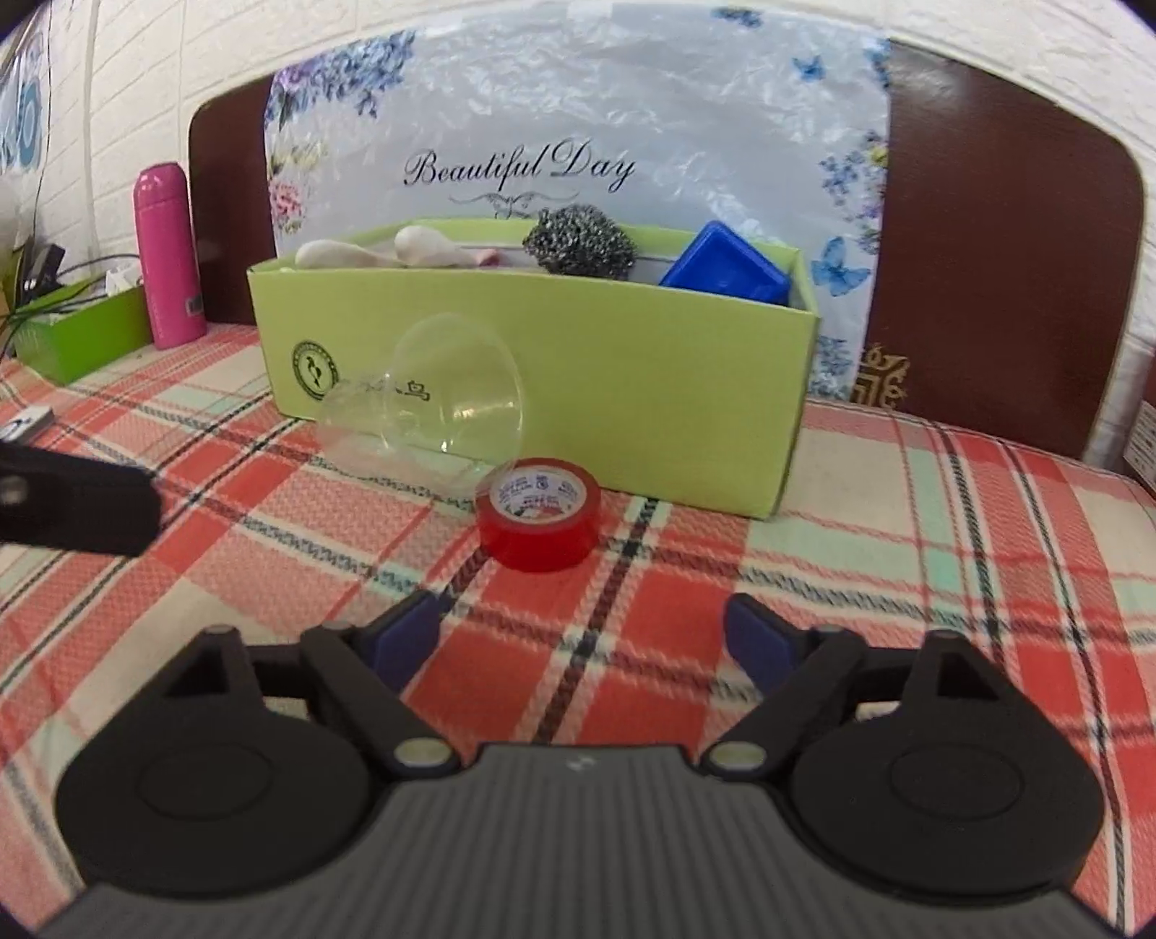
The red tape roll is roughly 43 mm across.
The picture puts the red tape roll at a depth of 190 mm.
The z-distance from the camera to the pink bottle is 399 mm.
